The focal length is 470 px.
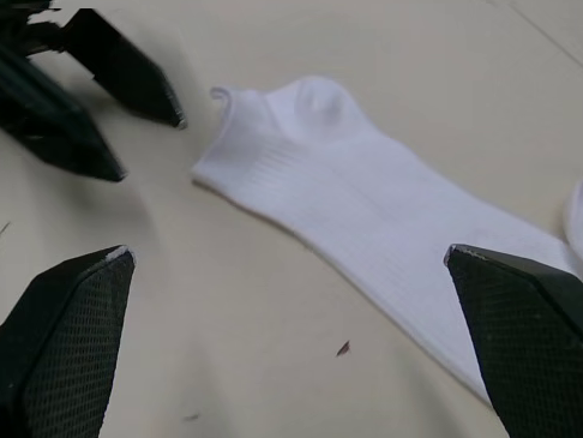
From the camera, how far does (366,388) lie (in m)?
0.178

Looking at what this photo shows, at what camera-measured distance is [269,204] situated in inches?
8.66

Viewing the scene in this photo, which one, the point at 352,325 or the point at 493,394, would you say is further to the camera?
the point at 352,325

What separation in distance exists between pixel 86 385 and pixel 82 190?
0.159m

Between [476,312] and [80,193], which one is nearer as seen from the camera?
[476,312]

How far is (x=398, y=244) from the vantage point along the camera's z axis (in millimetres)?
216

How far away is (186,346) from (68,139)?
9.3 centimetres

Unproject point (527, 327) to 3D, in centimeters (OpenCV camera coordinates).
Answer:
(3.7, 1.7, 7.7)

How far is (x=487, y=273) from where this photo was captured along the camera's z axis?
9.0 centimetres

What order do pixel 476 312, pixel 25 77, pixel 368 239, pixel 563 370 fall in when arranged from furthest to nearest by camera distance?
1. pixel 368 239
2. pixel 25 77
3. pixel 476 312
4. pixel 563 370

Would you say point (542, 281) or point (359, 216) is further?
point (359, 216)

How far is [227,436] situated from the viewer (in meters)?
0.161

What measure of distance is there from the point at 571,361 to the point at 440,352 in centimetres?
12.8

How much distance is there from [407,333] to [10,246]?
0.562 ft

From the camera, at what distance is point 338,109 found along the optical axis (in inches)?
10.36

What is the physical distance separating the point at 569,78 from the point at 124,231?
291 millimetres

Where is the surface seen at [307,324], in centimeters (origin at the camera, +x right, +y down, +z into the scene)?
(0.6, 4.2, 18.9)

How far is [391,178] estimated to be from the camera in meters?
0.238

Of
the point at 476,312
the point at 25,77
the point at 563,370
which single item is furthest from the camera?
the point at 25,77

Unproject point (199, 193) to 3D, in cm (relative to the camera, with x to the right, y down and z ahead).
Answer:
(-4.4, -1.2, 21.9)

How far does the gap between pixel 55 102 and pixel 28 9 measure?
0.206ft

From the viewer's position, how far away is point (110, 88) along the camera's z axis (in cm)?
23.8

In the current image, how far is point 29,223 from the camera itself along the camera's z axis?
0.657ft
